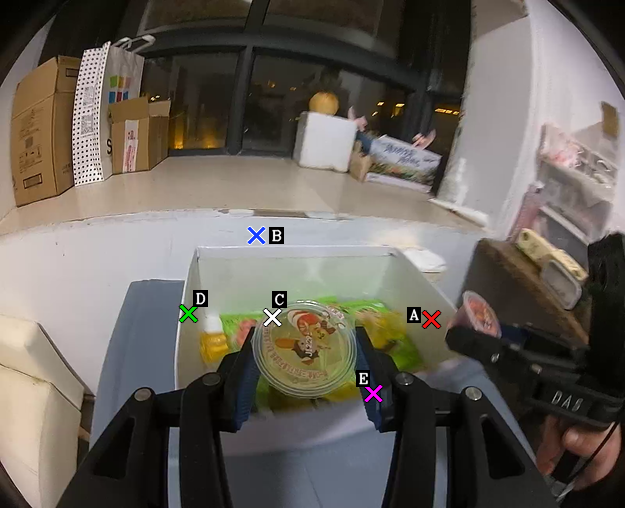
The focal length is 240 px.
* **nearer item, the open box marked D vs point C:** point C
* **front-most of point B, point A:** point A
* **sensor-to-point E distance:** 74 mm
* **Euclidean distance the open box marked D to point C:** 133 mm
